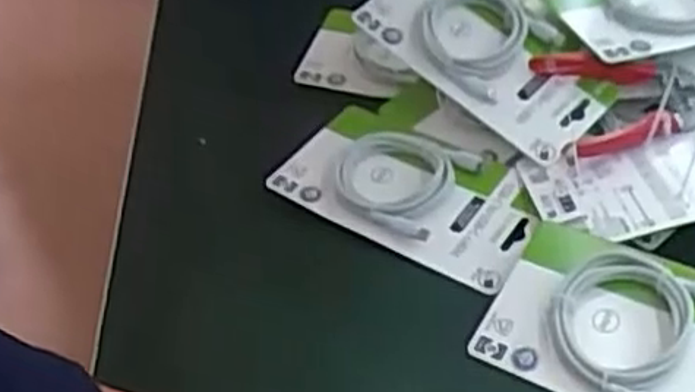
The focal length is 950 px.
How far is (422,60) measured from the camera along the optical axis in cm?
66.6

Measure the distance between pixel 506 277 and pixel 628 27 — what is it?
0.209 metres

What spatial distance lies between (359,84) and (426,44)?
0.093 m

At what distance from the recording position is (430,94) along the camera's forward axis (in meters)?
0.672

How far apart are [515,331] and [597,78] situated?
211 millimetres

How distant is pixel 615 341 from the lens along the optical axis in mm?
509

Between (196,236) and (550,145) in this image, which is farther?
(196,236)

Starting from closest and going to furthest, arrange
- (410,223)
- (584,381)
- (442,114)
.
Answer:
1. (584,381)
2. (410,223)
3. (442,114)

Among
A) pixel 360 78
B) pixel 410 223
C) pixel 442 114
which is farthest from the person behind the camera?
pixel 360 78

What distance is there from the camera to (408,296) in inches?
23.45

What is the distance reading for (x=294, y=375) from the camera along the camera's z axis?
0.679 m

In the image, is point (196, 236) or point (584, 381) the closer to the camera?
point (584, 381)

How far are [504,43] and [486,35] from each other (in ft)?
0.054

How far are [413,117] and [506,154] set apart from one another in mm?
78

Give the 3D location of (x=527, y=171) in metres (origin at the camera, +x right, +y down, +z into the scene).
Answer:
(0.120, -0.016, 0.624)

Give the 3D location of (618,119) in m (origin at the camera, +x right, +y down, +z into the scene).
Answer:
(0.191, -0.054, 0.660)

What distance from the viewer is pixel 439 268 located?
23.08 inches

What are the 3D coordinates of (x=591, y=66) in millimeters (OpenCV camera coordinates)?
(168, -89, 642)

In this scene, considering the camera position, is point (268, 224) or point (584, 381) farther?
point (268, 224)

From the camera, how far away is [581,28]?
0.653 meters

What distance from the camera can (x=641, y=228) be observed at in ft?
1.826

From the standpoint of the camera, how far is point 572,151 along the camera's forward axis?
1.968 ft

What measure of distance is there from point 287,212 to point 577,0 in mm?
268
